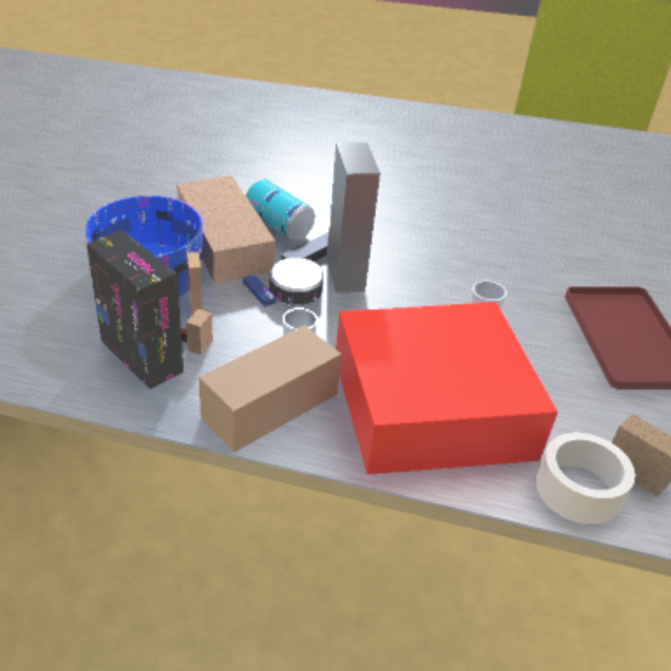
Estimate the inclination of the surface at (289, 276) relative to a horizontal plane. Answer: 1°
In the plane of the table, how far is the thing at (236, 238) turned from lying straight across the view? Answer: 66°
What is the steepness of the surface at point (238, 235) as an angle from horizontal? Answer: 0°
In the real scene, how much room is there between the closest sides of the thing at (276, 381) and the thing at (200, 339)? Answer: 4.0 in
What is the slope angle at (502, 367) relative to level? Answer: 0°
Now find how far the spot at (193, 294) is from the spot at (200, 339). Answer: 3.6 in
